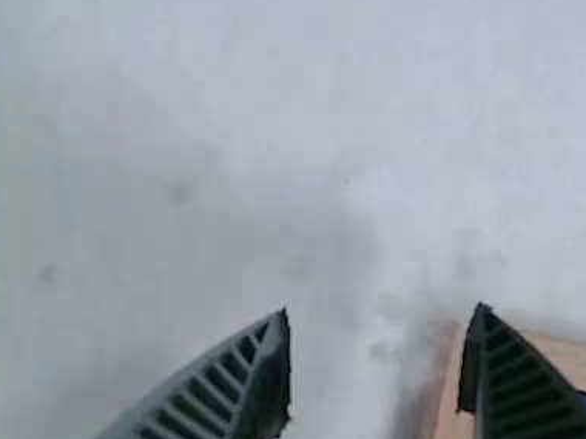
Distance of the spot at pixel (171, 245) relative to the spot at pixel (569, 355) in cm? Round it. Digits only.
Answer:
9
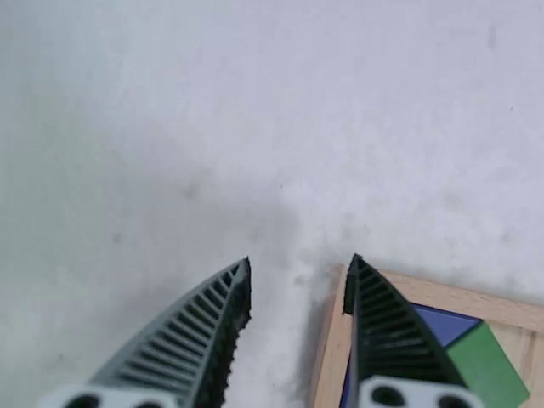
Distance of the spot at pixel (451, 43) relative to the spot at pixel (470, 144) in cm? Round it. Digits only.
Answer:
4
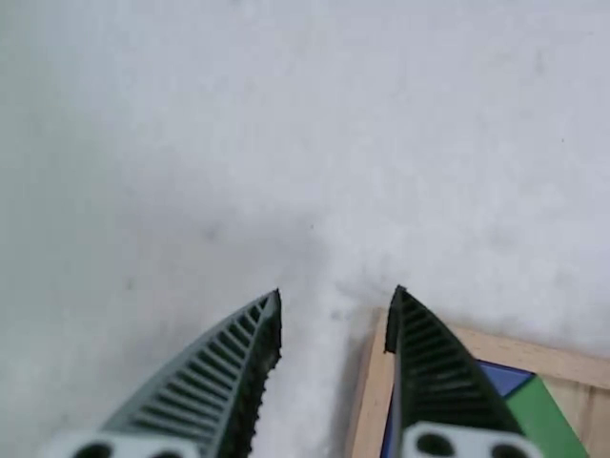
Distance of the spot at pixel (308, 279) relative to the spot at pixel (490, 418) in cm? Round it. Digits only.
Answer:
8
